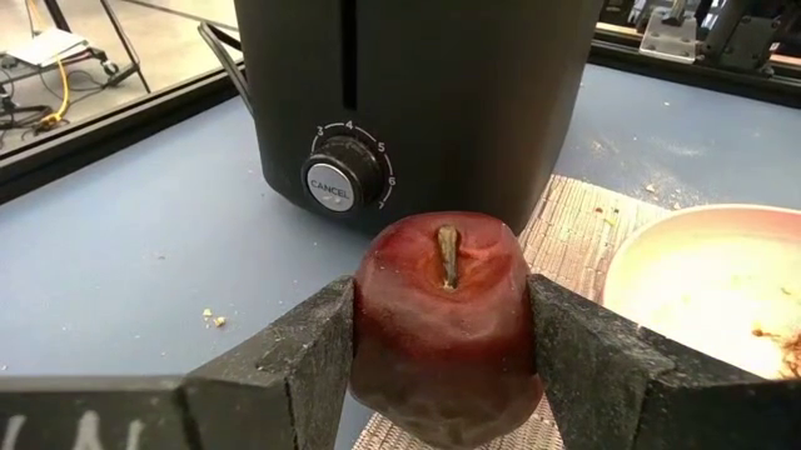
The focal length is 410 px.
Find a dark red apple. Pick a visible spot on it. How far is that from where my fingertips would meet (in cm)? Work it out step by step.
Where the fingertips would meet: pixel (441, 299), depth ≈ 11.0 cm
Dark red apple: pixel (443, 375), depth ≈ 9.1 cm
Forward = object depth - fingertip depth = 9.1 - 11.0 = -1.9 cm
Right of the fingertips ≈ -0.1 cm
Down from the fingertips ≈ 1.4 cm
Straight-line distance = √(forward² + right² + down²) = √((-1.9)² + (-0.1)² + 1.4²) = 2.4 cm
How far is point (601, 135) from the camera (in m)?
0.304
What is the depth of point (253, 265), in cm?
19.0
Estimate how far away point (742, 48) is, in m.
0.368
